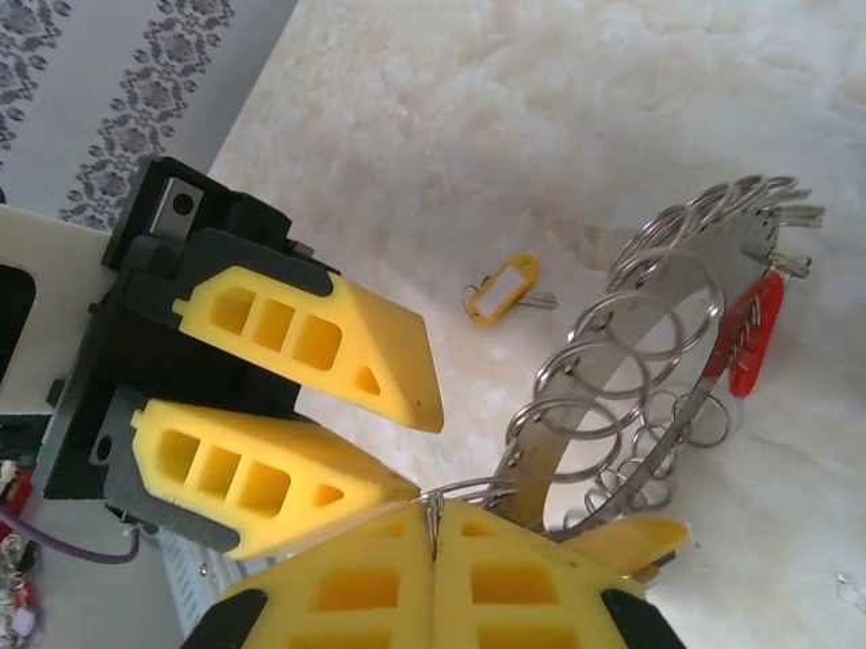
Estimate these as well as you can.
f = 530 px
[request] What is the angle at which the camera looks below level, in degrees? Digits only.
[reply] 46
